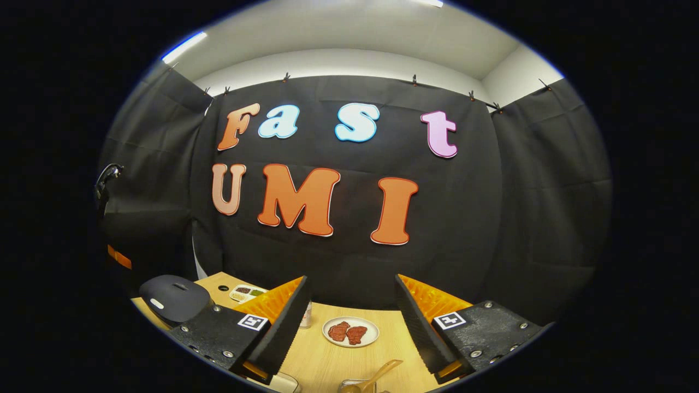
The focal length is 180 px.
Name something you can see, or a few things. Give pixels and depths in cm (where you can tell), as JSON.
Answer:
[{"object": "plate", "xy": [350, 331], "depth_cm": 45.0}, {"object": "cooker", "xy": [172, 297]}]

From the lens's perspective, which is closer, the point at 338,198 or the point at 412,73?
the point at 338,198

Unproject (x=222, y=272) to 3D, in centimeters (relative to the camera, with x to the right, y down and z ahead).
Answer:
(-73.0, 46.9, 70.3)

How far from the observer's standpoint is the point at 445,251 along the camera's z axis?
65.8 centimetres

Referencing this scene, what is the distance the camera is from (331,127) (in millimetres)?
704

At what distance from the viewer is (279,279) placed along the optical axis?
71.6 centimetres

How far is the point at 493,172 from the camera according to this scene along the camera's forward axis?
0.650m

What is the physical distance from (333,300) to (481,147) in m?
1.120

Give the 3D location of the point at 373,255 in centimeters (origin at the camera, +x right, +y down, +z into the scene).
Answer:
(9.3, 26.0, 68.6)

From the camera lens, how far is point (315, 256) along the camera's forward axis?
70.4 cm

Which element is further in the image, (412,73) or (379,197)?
(412,73)

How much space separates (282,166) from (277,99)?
17.49 inches

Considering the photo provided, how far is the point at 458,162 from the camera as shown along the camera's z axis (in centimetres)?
67.2

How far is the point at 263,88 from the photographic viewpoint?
723 millimetres

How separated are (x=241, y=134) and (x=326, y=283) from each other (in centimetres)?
94.2

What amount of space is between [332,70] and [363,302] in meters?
1.416

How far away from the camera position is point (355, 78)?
2.321 ft
